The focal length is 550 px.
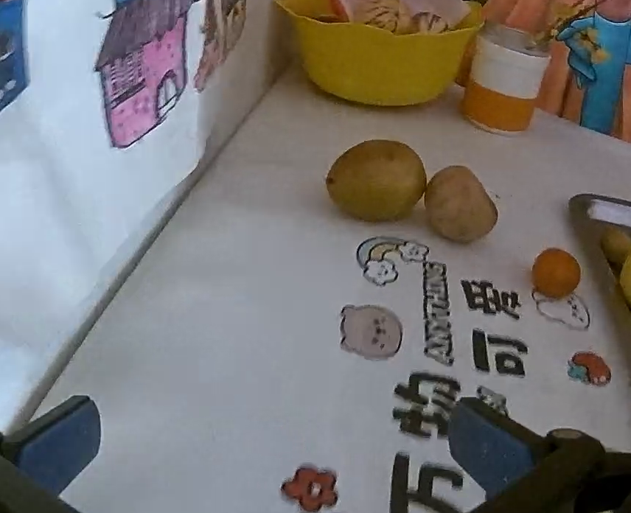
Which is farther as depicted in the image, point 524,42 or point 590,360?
point 524,42

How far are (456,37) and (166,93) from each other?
328mm

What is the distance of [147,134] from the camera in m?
0.256

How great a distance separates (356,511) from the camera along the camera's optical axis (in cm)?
19.4

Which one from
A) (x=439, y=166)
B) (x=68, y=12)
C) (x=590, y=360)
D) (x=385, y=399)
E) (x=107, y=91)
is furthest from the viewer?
(x=439, y=166)

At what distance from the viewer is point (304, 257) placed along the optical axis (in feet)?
1.071

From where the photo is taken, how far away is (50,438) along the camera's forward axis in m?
0.103

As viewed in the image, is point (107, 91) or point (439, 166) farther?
point (439, 166)

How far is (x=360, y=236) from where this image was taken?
35.2 centimetres

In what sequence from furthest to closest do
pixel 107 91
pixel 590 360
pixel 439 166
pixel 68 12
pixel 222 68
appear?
pixel 439 166, pixel 222 68, pixel 590 360, pixel 107 91, pixel 68 12

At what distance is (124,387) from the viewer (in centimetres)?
22.5

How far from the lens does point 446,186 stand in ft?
1.126

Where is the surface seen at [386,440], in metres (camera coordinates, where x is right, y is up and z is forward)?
(0.031, -0.078, 0.224)

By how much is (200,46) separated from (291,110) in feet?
0.772

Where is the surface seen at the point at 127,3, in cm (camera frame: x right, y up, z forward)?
(-7.8, 10.8, 20.5)

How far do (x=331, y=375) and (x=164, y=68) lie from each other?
172 mm

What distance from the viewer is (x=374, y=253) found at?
0.339m

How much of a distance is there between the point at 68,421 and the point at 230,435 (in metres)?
0.112

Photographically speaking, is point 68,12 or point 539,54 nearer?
point 68,12

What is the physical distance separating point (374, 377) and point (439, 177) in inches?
6.09

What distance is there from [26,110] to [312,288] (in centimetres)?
18.2

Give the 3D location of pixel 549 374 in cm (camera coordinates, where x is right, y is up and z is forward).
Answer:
(12.6, -6.2, 27.0)

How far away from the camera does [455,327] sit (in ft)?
0.956
